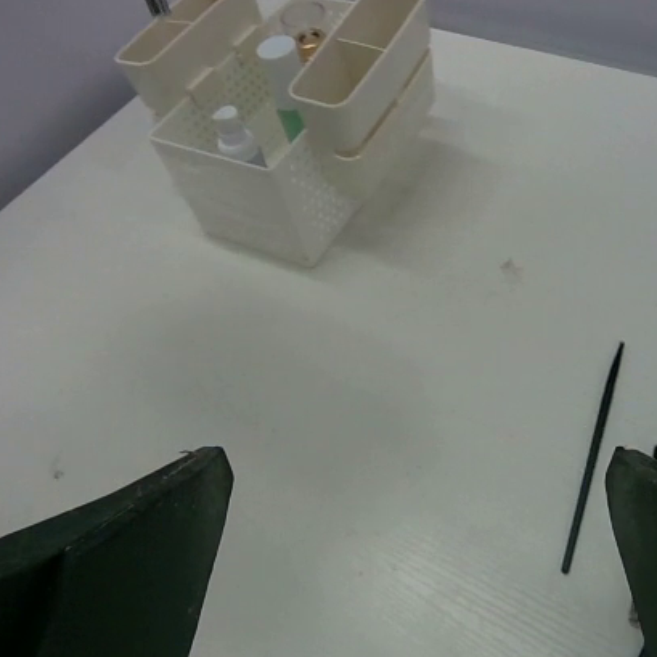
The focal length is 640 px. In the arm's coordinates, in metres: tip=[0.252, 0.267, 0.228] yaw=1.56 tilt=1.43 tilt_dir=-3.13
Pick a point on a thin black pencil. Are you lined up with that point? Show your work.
Thin black pencil: at (593, 461)
Spot straight below the gripper: (479, 639)
Gap right in the picture ~ 0.074 m
Gap up in the picture ~ 0.099 m
Picture right, in the arm's axes = (cos(yaw), sin(yaw)) = (cos(1.56), sin(1.56)) = (0.011, 1.000)
Picture up, in the arm's axes = (-sin(yaw), cos(yaw)) = (-1.000, 0.011)
Move = gap right * picture right + gap up * picture up = 0.074 * (0.011, 1.000) + 0.099 * (-1.000, 0.011) = (-0.098, 0.075) m
Goal = tip + move = (0.252, 0.267) + (-0.098, 0.075) = (0.154, 0.342) m
Length of the move = sqrt((-0.098)**2 + 0.075**2) = 0.123 m
Lined up (within 0.02 m)? 0.123 >= 0.02, so no
